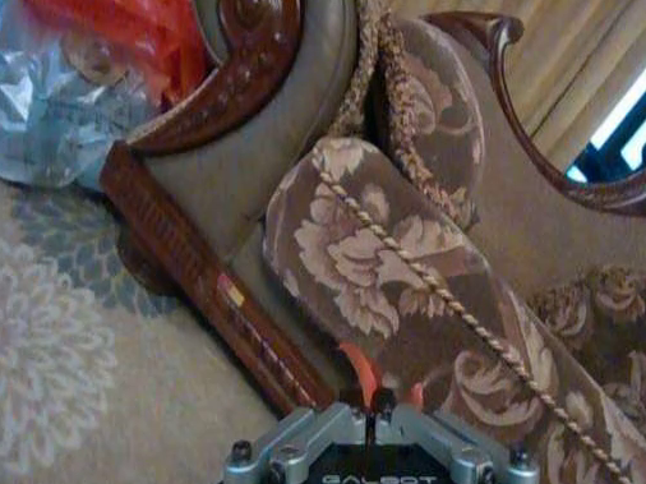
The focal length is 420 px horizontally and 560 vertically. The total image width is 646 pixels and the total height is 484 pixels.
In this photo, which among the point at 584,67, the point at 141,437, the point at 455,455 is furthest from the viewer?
the point at 584,67

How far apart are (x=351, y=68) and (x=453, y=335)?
363 millimetres

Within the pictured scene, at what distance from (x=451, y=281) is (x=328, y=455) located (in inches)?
19.66

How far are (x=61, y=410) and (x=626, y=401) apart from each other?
1.286 m

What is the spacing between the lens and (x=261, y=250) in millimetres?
752

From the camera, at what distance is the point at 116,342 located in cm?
72.5

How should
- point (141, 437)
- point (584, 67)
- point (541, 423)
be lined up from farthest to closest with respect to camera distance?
point (584, 67), point (141, 437), point (541, 423)

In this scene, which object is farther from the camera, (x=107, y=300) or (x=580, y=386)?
(x=107, y=300)

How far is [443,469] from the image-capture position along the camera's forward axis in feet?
0.446

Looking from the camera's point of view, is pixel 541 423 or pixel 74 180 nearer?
pixel 541 423

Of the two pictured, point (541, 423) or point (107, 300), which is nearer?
point (541, 423)

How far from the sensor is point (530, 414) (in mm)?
586

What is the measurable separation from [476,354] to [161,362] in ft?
1.798

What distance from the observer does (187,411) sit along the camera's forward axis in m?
0.734

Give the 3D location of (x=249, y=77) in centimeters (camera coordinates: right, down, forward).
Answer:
(-11.9, -20.2, 69.7)

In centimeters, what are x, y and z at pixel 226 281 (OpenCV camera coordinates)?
(-17.4, 5.5, 76.7)

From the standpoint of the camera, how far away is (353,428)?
0.167m

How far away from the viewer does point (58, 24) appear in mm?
776

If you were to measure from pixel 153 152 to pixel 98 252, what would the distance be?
194 mm

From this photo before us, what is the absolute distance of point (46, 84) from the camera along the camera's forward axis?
753 mm

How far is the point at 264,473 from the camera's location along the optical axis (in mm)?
137

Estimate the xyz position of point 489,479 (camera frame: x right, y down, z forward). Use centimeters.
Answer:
(5.1, 5.5, 12.3)

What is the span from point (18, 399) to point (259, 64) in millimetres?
497
